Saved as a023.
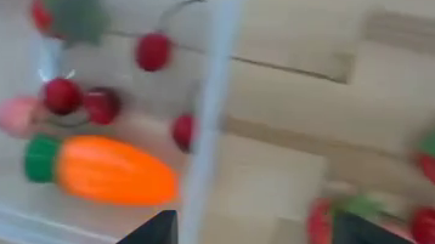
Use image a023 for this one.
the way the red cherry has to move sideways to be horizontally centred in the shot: left.
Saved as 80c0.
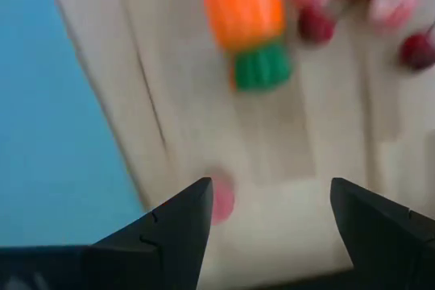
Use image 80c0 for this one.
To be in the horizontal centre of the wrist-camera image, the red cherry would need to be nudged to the left.
